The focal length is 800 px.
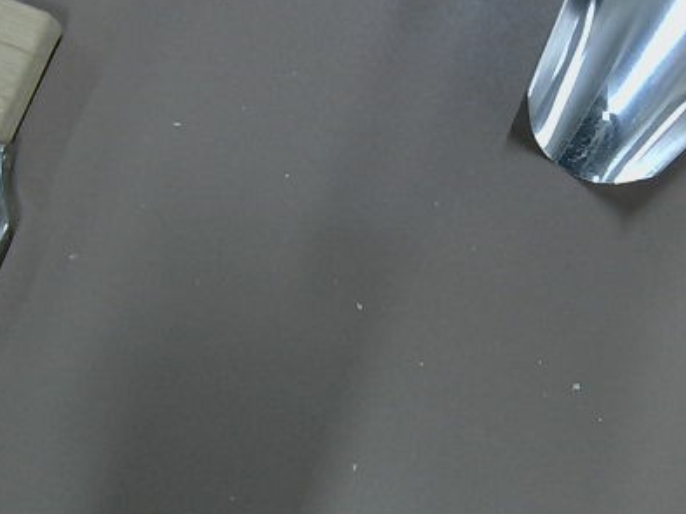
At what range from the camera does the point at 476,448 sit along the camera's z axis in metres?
0.36

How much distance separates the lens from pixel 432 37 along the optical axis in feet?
1.24

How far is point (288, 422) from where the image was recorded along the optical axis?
0.36 m

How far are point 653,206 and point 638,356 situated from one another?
0.229 feet

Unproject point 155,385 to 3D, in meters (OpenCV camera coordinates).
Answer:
(-0.082, 0.056, 0.367)

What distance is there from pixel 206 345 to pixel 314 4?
0.17m

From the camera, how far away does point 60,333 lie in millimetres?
371

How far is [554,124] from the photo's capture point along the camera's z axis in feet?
1.17

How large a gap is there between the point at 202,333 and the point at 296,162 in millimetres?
88

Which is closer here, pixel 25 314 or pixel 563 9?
pixel 563 9

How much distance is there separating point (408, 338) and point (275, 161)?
0.334 feet

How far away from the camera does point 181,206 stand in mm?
374

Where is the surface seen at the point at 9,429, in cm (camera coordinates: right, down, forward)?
(-14.4, 7.4, 36.8)

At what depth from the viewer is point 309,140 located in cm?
37.4

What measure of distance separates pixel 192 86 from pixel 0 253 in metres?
0.11

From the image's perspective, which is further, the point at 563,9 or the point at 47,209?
the point at 47,209

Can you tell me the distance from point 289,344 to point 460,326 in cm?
7.7

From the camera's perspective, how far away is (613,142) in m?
0.35

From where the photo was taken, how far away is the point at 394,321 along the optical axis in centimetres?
36.5

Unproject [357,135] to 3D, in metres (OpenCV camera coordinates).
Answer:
(0.007, -0.057, 0.374)
